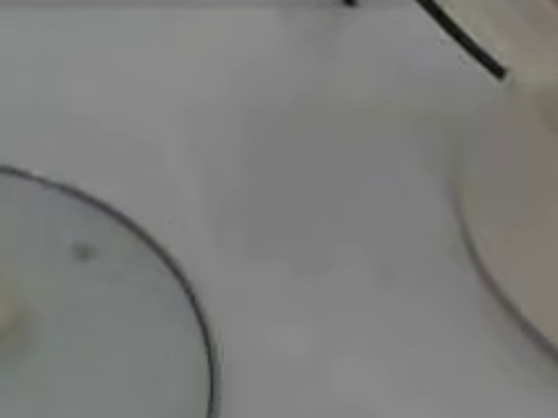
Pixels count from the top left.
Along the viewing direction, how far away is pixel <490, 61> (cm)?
57.6 centimetres
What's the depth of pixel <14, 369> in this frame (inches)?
13.2 inches
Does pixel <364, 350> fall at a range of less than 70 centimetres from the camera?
Yes
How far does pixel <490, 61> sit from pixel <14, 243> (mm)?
326 millimetres
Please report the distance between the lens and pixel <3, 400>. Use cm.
32.1 centimetres
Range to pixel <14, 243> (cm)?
39.3 centimetres
